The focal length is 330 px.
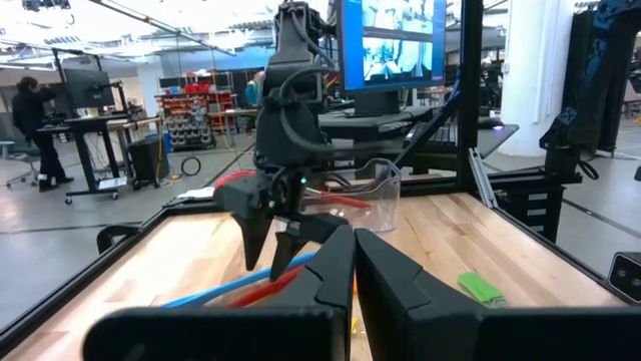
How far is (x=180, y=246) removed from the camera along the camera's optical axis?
574 mm

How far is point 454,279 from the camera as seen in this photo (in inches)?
17.48

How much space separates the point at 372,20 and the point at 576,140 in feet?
2.047

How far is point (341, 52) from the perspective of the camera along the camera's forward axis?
933mm

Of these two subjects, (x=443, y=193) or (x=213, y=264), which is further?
(x=443, y=193)

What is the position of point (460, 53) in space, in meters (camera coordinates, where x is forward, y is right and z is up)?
(0.678, 0.288, 0.272)

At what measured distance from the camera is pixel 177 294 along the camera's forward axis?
1.467ft

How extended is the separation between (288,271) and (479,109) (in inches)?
21.58

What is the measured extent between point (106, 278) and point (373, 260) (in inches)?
21.99

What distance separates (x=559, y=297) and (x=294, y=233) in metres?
0.334

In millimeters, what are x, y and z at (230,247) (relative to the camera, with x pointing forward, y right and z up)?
(557, -158, -110)

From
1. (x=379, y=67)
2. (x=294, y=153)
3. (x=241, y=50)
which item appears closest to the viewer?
(x=294, y=153)

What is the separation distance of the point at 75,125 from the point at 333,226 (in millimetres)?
3977

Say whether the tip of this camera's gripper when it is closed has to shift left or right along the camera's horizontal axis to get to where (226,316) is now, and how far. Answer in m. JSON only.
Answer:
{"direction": "left", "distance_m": 0.021}

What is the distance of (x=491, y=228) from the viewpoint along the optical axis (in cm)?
57.5

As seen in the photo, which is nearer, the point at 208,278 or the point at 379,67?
the point at 208,278

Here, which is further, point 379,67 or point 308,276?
point 379,67

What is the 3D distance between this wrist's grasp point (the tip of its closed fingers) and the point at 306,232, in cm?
27.7

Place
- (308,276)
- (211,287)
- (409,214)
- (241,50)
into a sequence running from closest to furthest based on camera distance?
(308,276) → (211,287) → (409,214) → (241,50)

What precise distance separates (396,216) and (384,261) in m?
0.532

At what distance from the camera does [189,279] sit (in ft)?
1.567

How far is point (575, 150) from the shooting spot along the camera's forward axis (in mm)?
749

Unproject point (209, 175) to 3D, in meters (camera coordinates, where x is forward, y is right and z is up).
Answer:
(3.783, -1.323, 0.082)

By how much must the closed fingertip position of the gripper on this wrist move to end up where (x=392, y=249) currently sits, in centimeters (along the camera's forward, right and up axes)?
(-2.3, 0.8, 0.1)

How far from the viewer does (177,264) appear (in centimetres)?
51.8

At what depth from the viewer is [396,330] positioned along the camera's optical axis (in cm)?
6.3

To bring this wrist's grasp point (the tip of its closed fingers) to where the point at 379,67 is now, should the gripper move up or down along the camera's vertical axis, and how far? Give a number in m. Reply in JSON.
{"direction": "up", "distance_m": 0.386}
